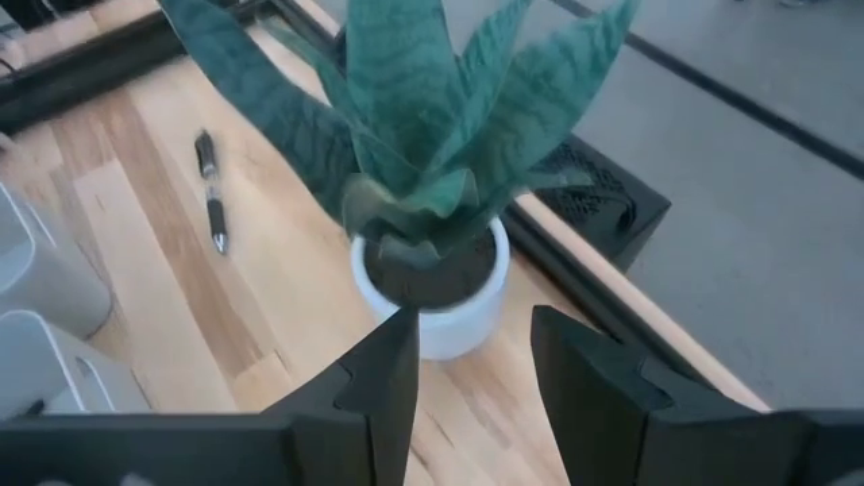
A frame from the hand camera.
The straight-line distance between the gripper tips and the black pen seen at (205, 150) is 39.4 centimetres.
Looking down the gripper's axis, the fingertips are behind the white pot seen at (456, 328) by 13.1 centimetres.
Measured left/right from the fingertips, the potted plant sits 2.0 centimetres to the left.
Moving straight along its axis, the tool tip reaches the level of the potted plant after 10.4 centimetres.
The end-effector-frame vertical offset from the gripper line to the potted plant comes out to 2.4 centimetres up.
